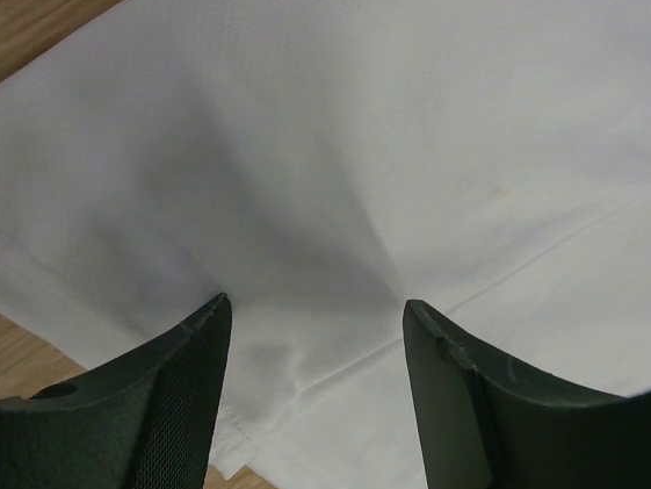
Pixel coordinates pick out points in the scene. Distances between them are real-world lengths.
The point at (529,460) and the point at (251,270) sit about 4.2 in from each other.
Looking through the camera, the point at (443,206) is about 6.2 in away.
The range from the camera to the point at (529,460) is 2.4 in.
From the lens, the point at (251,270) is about 5.9 in away.
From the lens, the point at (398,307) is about 6.8 in away.
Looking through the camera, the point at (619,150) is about 6.5 in away.
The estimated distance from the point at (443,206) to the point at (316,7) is 3.0 in.
